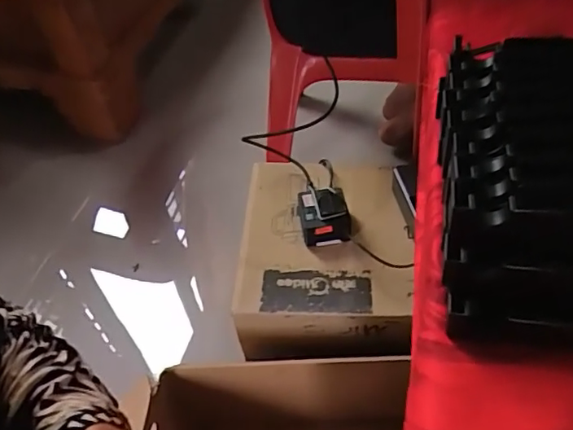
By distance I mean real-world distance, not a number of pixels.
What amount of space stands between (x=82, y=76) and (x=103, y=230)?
0.737 meters

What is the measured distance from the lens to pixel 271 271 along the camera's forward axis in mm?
807

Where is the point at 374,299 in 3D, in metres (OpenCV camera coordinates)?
(0.127, 0.121, 0.771)

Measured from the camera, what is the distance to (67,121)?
4.203 ft

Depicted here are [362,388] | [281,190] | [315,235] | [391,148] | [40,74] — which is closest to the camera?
[362,388]

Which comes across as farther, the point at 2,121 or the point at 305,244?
the point at 2,121

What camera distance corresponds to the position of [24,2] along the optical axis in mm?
1048

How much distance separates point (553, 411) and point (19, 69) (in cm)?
120.8

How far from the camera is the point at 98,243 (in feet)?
5.888

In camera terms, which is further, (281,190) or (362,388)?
(281,190)

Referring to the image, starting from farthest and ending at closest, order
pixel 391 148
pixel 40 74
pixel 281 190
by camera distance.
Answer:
pixel 391 148
pixel 40 74
pixel 281 190

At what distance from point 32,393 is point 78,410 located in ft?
0.109

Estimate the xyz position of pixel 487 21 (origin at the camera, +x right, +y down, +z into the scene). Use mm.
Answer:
(250, -241, 662)

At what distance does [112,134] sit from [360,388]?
2.801 ft

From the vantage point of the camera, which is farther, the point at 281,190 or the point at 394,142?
the point at 394,142

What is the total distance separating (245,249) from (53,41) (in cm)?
64.4

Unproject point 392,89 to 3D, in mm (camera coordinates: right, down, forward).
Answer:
(259, -307, 1308)

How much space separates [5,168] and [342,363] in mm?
1051

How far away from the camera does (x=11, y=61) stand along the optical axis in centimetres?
117.4

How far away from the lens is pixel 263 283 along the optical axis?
0.795 m

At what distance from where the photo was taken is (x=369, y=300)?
0.769 meters

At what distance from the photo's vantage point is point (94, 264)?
181.3cm

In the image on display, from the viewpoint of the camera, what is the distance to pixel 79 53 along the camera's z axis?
110.7 centimetres
